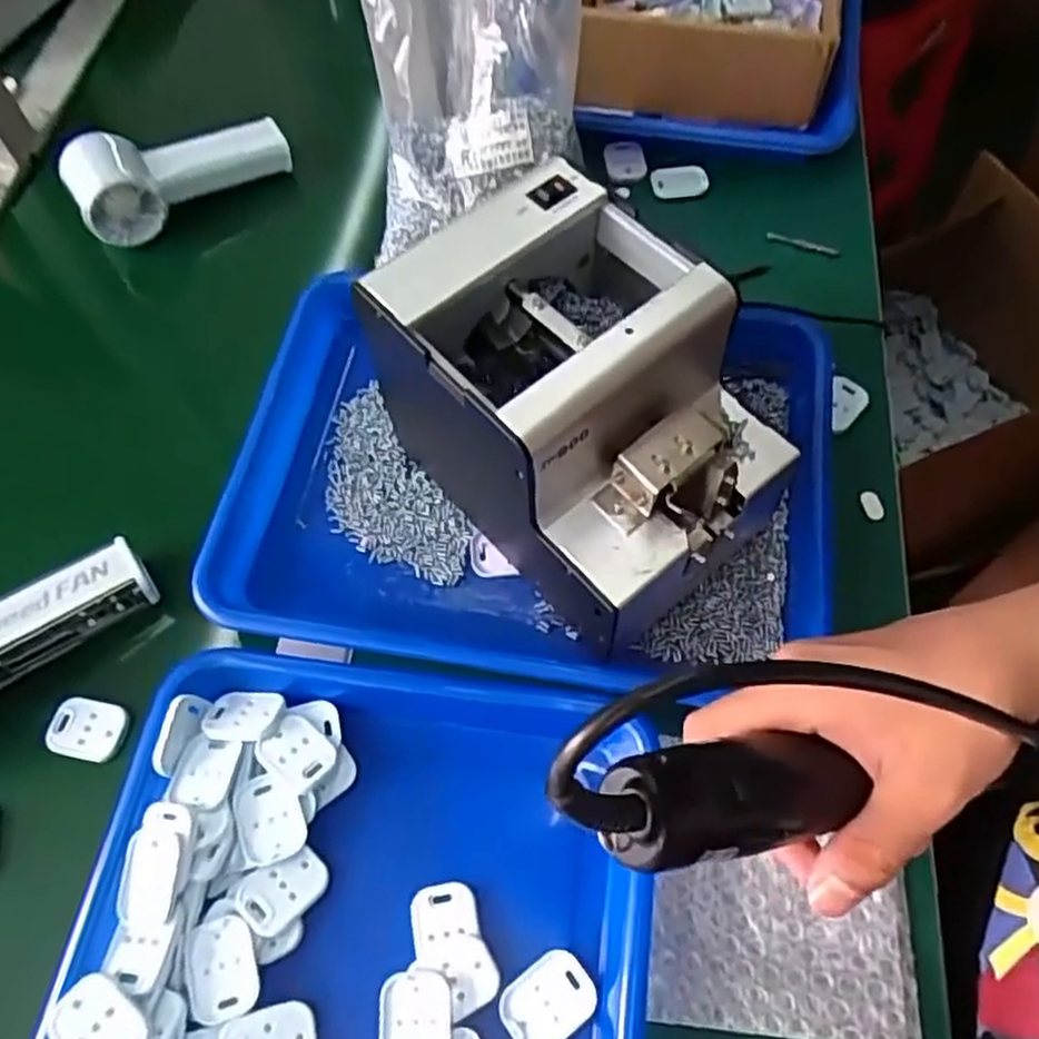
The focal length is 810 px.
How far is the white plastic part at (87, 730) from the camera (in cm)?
42.6
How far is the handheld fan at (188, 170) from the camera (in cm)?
57.1
